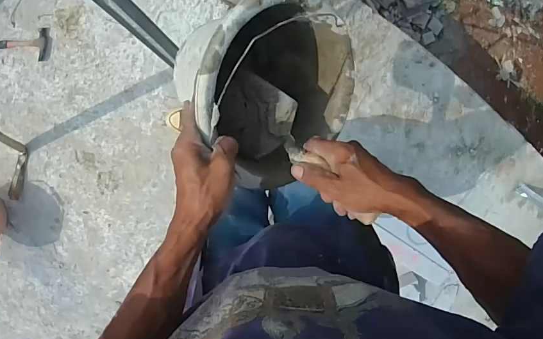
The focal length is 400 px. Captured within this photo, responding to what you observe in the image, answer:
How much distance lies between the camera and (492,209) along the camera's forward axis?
5.478 ft

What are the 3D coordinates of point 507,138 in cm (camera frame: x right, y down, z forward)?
(103.0, -11.0, 148.7)

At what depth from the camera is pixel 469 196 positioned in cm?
161.7

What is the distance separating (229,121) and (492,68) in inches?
315.97

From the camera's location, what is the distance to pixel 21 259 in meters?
1.418

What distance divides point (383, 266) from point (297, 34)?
36.0 cm

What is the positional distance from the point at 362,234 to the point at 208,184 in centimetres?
30.6

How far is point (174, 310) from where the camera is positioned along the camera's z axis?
387 millimetres

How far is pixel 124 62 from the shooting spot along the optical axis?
1181mm

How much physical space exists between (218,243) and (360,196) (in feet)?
0.946

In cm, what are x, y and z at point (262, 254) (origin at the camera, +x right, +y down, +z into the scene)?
(-1.2, 12.1, 56.0)

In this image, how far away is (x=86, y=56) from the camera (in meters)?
1.157

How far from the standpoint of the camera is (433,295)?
5.496 feet

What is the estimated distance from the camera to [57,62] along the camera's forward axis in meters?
1.142

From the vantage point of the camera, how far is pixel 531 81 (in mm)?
7077

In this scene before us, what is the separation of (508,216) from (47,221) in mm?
2099

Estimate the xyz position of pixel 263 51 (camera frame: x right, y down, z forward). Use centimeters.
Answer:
(-0.9, -17.8, 58.3)
